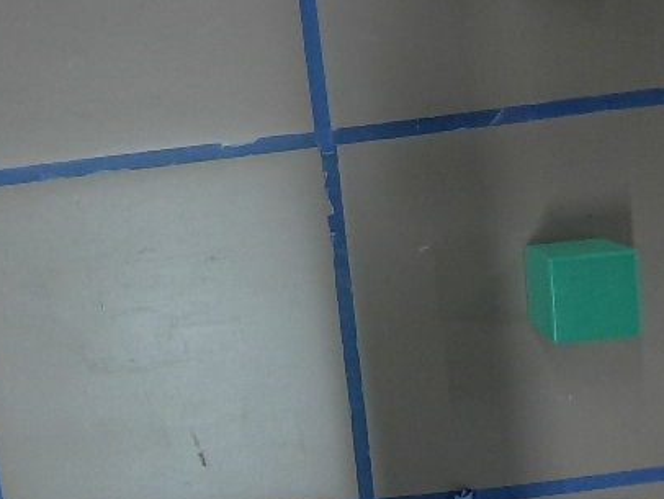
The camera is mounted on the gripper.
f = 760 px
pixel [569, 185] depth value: 46.6 centimeters
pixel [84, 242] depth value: 46.1 centimeters
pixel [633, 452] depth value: 49.4 centimeters
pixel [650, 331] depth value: 48.2 centimeters
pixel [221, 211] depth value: 46.1 centimeters
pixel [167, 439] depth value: 48.3 centimeters
